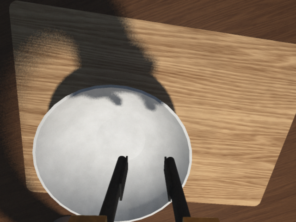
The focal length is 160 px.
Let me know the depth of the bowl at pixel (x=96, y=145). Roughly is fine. 25 centimeters
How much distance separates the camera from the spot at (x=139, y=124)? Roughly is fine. 24 centimeters
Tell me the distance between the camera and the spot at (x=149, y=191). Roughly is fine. 24 centimeters
